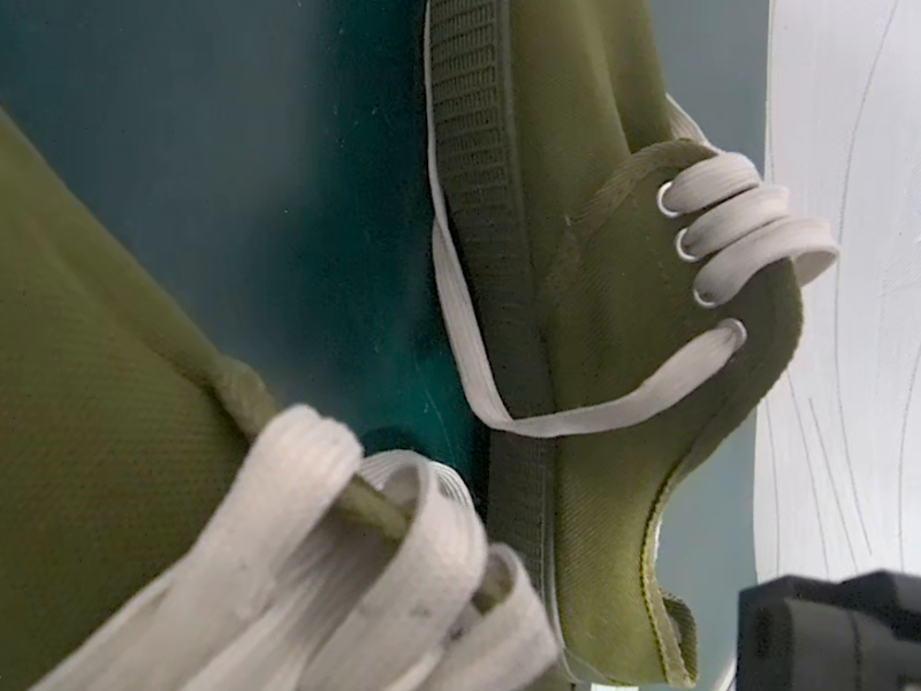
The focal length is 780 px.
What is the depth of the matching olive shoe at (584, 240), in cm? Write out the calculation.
True size: about 9.2 cm
Edges: (435, 272), (784, 198)
Apparent size = sqrt((784 - 435)^2 + (272 - 198)^2) = 357 px
Depth = focal length * true size / apparent size = 780 * 9.2 / 357 = 20.1 cm
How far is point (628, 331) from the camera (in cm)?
20.5
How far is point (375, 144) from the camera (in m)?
0.21
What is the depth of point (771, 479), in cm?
63.7
